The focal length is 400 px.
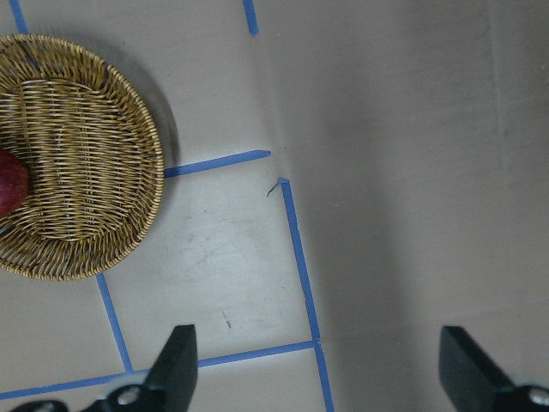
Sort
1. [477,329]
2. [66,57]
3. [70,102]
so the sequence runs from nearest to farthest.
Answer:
[66,57] → [70,102] → [477,329]

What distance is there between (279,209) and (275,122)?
96 mm

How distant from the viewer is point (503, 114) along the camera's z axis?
0.425 metres

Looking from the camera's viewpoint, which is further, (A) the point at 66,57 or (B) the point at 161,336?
(B) the point at 161,336

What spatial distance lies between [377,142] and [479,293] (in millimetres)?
220

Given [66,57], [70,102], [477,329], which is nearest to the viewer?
[66,57]

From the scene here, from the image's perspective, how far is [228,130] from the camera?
43.5 centimetres

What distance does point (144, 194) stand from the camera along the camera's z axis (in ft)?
1.428

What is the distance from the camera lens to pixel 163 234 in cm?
46.4

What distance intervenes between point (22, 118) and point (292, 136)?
0.291m

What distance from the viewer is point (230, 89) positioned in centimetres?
42.5

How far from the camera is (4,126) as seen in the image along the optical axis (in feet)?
1.422

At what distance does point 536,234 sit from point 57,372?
607 mm

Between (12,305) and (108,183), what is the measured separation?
0.679 feet

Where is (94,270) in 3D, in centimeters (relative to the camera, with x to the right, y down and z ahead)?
(-20.2, 7.0, 43.1)

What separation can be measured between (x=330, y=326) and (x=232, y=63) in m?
0.323

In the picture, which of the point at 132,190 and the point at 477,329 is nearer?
the point at 132,190

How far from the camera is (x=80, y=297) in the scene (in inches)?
19.09

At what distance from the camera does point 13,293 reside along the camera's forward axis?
48.6cm

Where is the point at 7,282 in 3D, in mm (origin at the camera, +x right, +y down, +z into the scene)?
(-333, 93, 483)

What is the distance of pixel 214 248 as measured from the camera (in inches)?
18.39

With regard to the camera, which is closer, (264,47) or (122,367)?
(264,47)

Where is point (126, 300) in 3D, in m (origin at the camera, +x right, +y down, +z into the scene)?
(-0.189, 0.115, 0.485)
